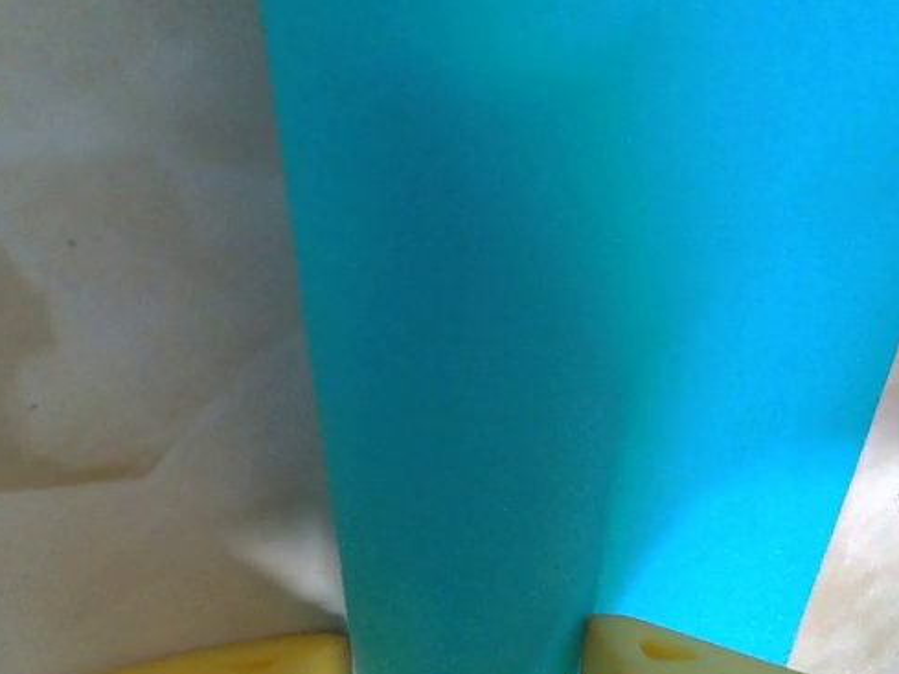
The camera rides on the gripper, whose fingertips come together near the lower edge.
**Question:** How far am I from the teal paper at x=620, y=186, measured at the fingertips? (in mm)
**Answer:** 60 mm

